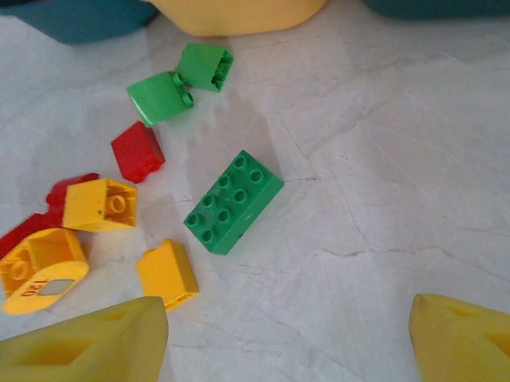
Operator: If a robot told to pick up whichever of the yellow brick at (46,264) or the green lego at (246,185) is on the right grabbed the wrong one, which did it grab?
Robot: the yellow brick
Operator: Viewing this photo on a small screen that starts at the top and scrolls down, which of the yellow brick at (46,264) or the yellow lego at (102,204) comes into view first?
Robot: the yellow lego
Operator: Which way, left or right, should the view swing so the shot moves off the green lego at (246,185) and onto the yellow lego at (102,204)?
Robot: left
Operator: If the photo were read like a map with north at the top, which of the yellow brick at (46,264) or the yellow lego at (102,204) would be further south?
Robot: the yellow brick
